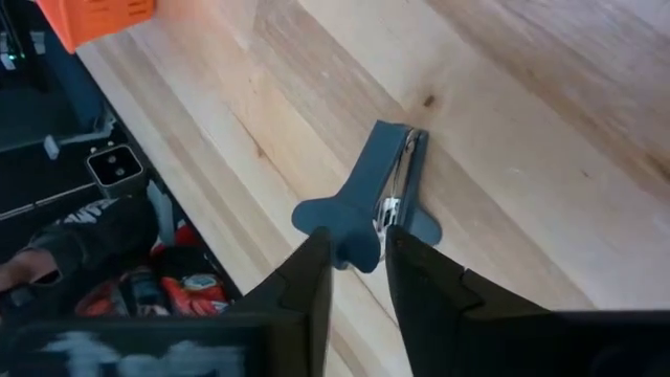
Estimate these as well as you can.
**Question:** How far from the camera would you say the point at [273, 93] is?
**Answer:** Approximately 17.6 centimetres

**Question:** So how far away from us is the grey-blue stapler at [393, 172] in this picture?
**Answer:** Approximately 11.2 centimetres

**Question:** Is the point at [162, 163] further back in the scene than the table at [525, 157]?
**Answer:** Yes

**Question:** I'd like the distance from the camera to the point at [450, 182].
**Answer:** Approximately 12.3 centimetres

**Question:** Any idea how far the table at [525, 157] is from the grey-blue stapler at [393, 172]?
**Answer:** Approximately 4.0 centimetres

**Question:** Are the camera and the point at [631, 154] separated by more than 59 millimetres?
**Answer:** Yes

